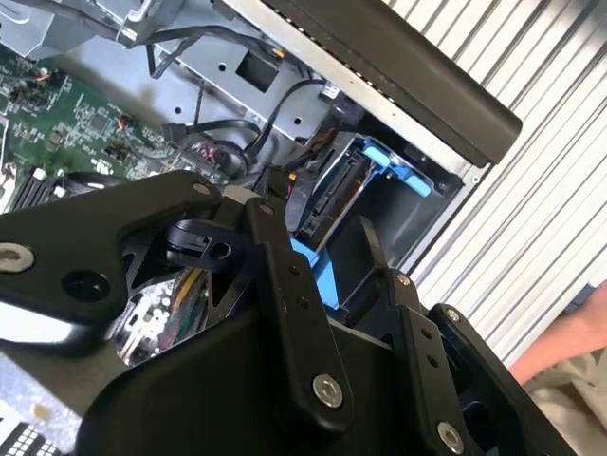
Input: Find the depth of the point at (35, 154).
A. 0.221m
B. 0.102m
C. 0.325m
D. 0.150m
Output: C
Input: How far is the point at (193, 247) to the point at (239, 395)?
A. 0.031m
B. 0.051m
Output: B
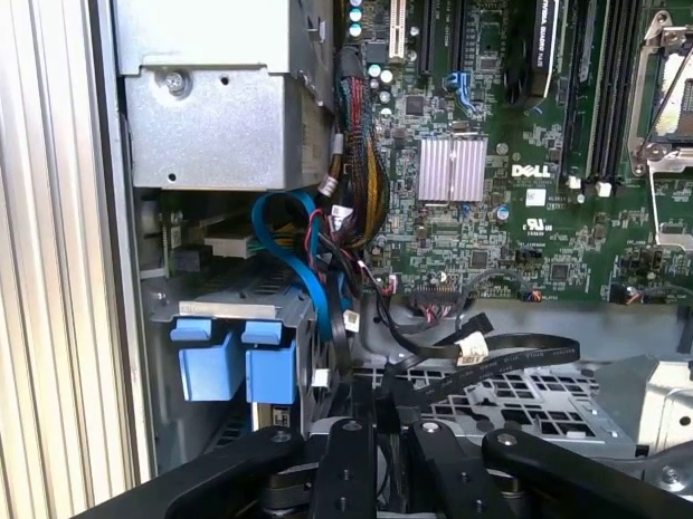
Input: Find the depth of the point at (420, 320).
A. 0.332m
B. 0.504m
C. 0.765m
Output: A
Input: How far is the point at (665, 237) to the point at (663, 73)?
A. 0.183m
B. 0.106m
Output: B
